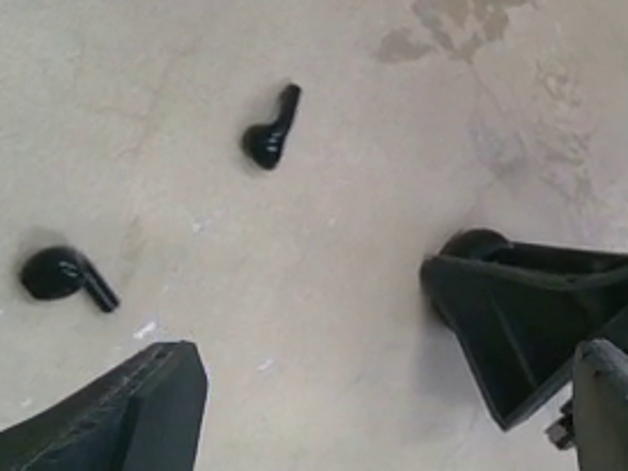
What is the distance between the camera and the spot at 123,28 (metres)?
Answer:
0.268 m
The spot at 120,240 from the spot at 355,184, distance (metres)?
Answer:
0.104 m
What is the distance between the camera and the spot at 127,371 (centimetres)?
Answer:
13.0 cm
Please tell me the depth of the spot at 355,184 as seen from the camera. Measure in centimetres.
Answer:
35.0 cm
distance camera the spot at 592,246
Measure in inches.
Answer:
19.7 in
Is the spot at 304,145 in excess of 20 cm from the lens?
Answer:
yes
